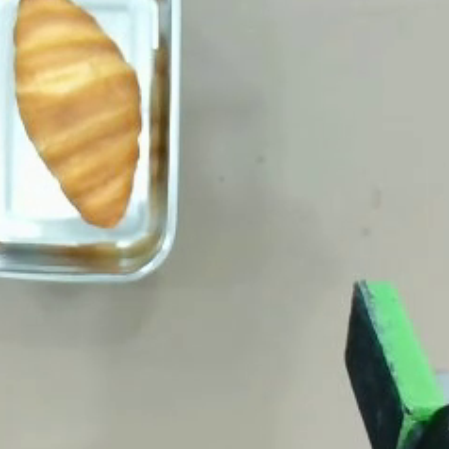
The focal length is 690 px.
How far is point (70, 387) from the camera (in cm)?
41.6
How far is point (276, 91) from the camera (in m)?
0.416
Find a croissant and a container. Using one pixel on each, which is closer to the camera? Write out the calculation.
Croissant: at (76, 85), depth ≈ 36.8 cm
Container: at (10, 223), depth ≈ 41.6 cm
Depths: 36.8 < 41.6
Closer to the camera: croissant
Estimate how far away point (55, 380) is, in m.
0.416
